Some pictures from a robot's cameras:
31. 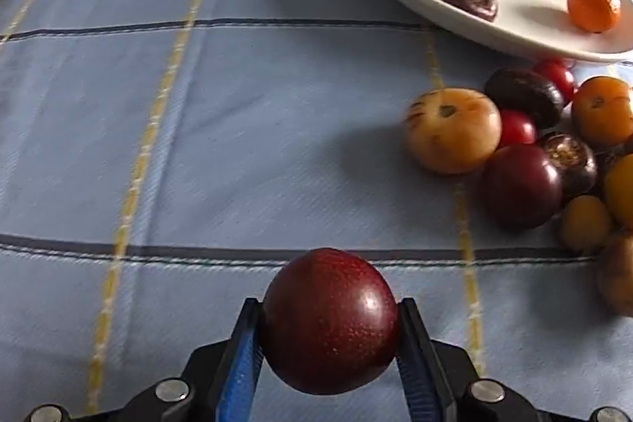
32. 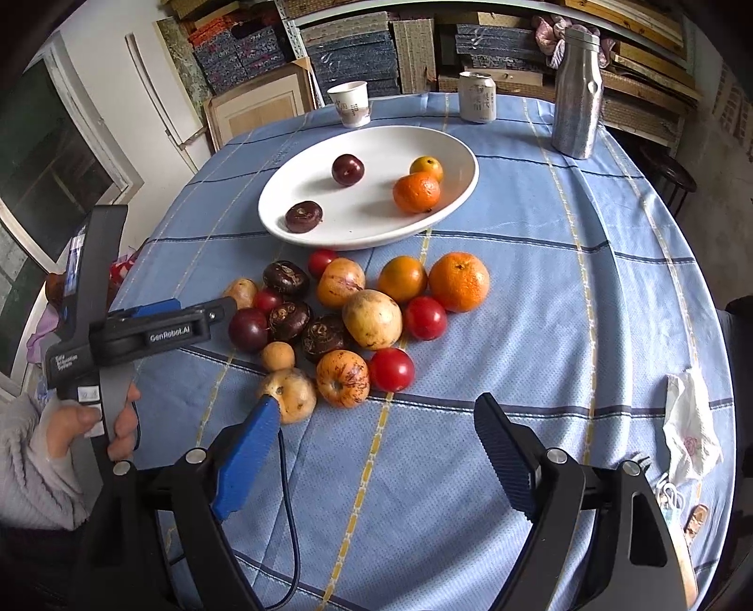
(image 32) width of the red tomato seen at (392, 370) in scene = 1.2 in
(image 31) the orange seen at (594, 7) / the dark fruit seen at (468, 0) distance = 4.5 in
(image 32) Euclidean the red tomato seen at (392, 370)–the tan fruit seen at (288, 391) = 2.9 in
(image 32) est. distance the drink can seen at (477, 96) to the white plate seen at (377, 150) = 8.0 in
